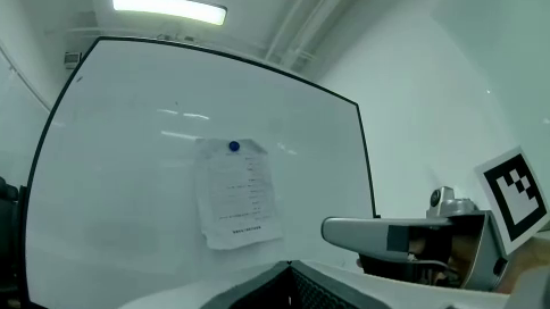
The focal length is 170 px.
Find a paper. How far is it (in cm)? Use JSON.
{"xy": [234, 190], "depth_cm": 45.5}
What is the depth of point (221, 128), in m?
0.481
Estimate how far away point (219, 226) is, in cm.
41.4
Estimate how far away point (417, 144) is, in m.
0.940
